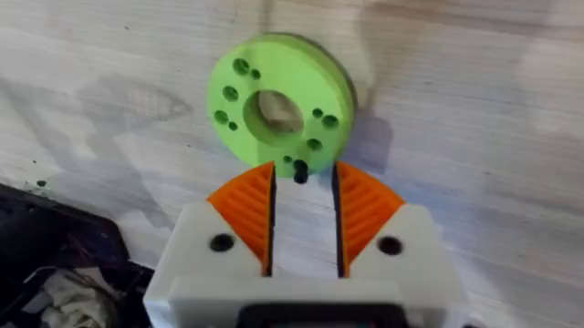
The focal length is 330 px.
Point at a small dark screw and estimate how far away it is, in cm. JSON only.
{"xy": [299, 170], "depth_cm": 20.3}
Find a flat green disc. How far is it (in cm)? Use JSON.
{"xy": [273, 74], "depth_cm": 18.0}
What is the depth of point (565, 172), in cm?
18.3
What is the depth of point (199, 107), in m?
0.235
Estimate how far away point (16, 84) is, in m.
0.281
